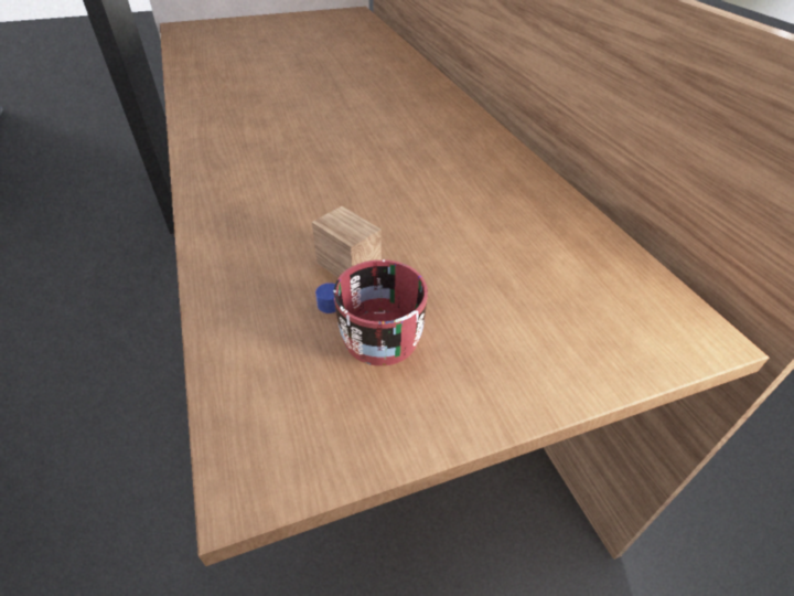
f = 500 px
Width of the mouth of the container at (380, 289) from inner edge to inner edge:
9.9 cm
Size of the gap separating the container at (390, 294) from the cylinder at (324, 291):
2.1 cm
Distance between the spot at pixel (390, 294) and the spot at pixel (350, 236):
9.2 cm
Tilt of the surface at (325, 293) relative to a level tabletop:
1°
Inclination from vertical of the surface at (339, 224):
90°
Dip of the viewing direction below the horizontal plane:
44°
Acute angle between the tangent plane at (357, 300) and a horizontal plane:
83°
